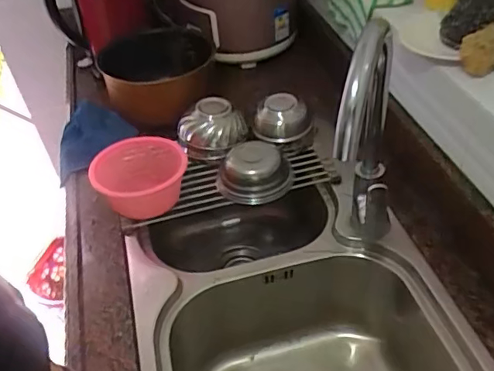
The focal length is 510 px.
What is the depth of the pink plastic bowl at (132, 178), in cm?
83.0
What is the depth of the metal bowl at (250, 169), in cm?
84.2
